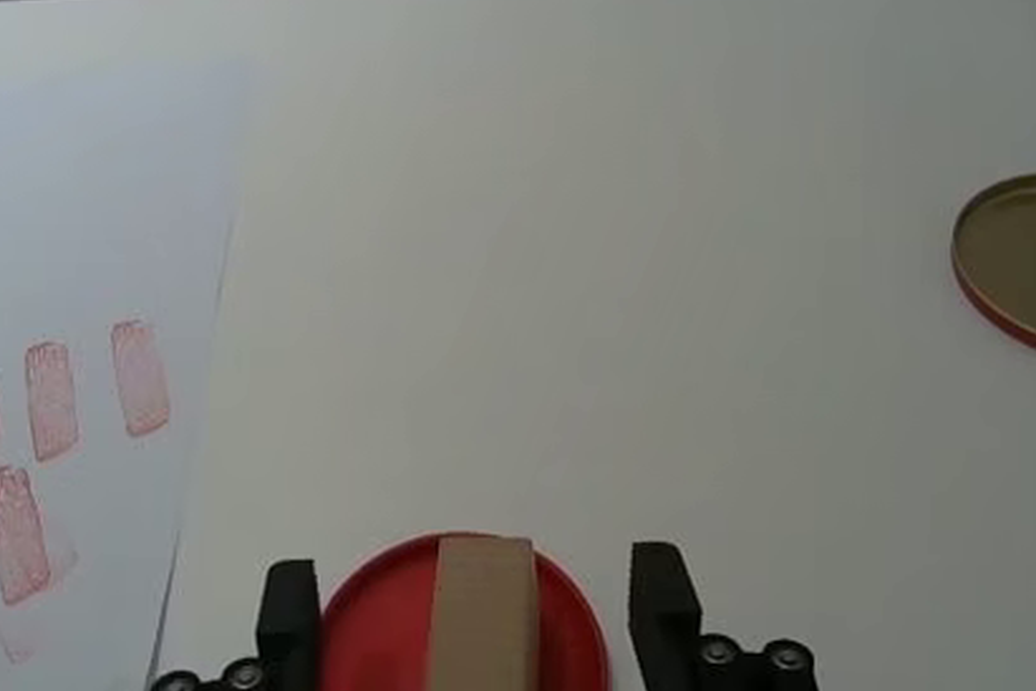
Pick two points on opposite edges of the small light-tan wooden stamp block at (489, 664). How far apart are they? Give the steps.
Real size ~ 2.0 cm
Edges: (429, 663), (537, 666)
Size in the image = sqrt((537 - 429)**2 + (666 - 663)**2) = 108 px
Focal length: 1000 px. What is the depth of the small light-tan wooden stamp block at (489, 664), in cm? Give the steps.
Distance = focal length * real size / size in the image = 1000 * 2.0 / 108 = 18.5 cm
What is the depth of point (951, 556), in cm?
23.2
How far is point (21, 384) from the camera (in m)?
0.29
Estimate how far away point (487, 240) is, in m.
0.31
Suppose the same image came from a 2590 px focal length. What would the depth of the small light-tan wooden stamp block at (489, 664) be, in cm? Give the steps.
Distance = focal length * real size / size in the image = 2590 * 2.0 / 108 = 48.0 cm
